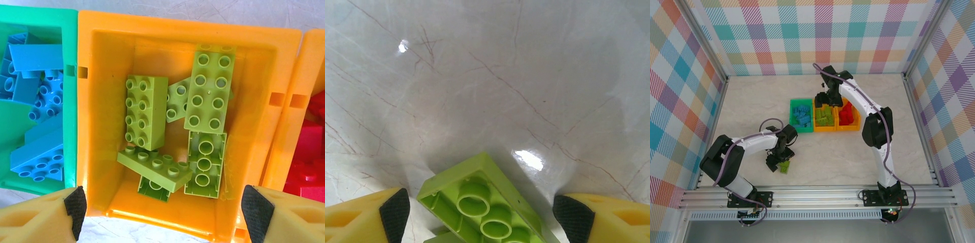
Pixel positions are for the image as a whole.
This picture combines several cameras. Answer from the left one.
how far left or right do the fingers have to go to be in line with the red legos at (309, 146)
Use cm. -> Right: 10.8 cm
Test item: indicate whether the blue legos at (35, 55) is located left or right of the gripper. -> Left
How far from the tips of my gripper is the green bin at (35, 15)? Use cm. -> 12.9 cm
Going 20 cm along the direction the fingers point: short of the blue legos at (35, 55) still? -> Nope
